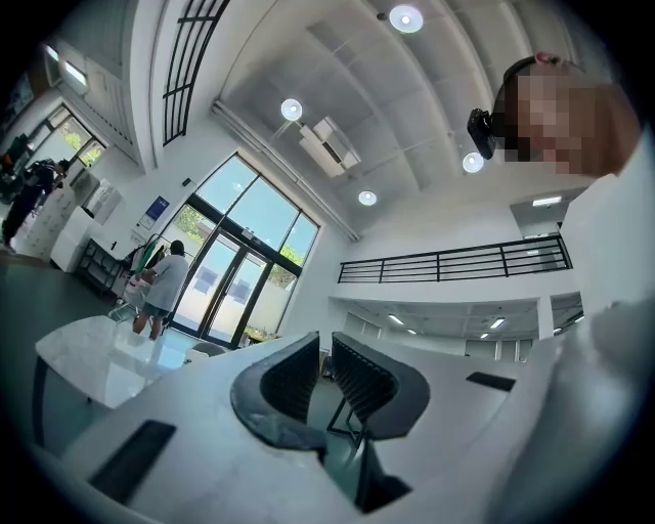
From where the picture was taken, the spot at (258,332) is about 3.41 metres away.
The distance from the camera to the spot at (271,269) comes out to 3.87 metres.
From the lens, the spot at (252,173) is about 3.63 metres away.
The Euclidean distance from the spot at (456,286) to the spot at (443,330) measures 4.16 metres.
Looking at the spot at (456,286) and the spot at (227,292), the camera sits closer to the spot at (456,286).
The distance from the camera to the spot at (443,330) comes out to 5.25 metres.
